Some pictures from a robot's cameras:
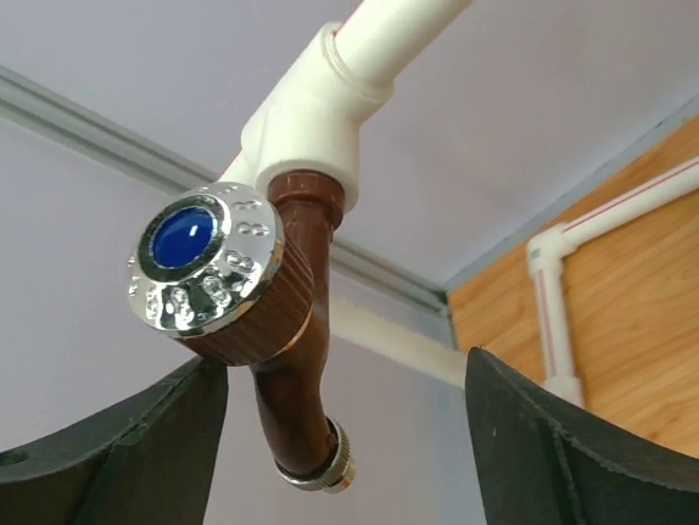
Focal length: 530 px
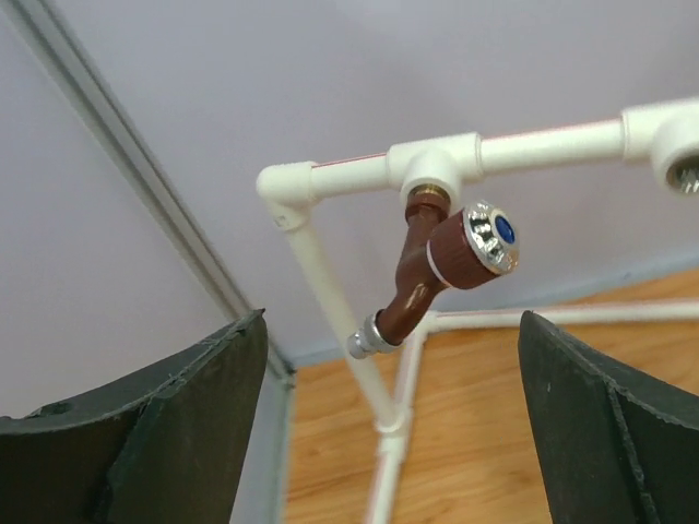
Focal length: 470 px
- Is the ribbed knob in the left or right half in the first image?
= left
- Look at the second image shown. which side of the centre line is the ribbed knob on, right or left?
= right
